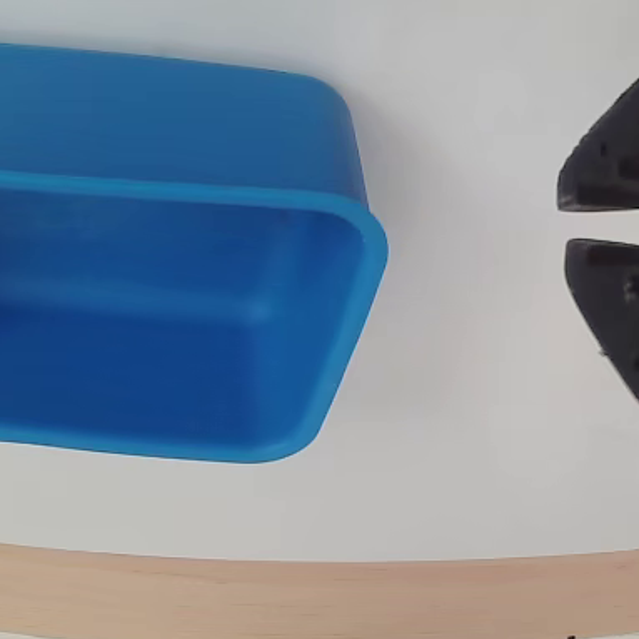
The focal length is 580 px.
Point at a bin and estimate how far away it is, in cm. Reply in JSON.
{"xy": [105, 261], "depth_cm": 26.7}
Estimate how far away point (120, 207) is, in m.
0.252
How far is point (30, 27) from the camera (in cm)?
21.8
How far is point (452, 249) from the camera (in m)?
0.276
